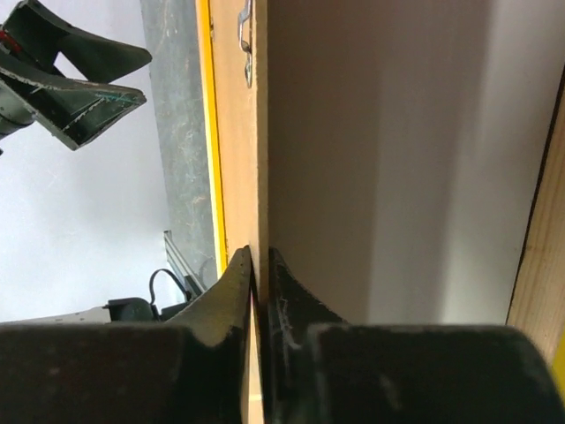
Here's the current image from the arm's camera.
Which is closer to the camera if you compare the point at (18, 140) and the point at (151, 142)? Answer in a sentence.
Weighing the point at (18, 140) against the point at (151, 142) for camera distance, the nearer is the point at (18, 140).
depth of the point at (200, 190)
Roughly is fine. Answer in a sentence.
As far as I can tell, the point at (200, 190) is 52 centimeters from the camera.
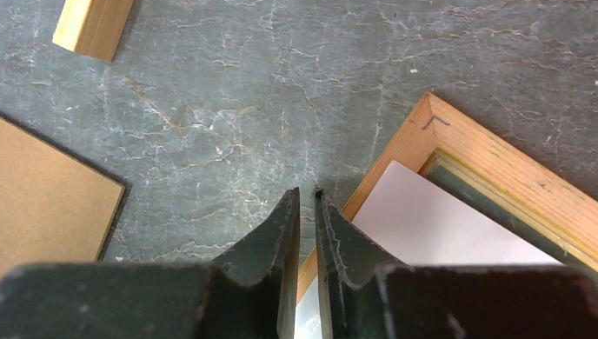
Which is closer to the camera if you compare the point at (442, 235) and the point at (149, 109)? Answer in a sentence.
Weighing the point at (442, 235) against the point at (149, 109) for camera distance, the nearer is the point at (442, 235).
depth of the point at (119, 154)
Roughly is fine. Answer in a sentence.
As far as I can tell, the point at (119, 154) is 19 centimeters from the camera.
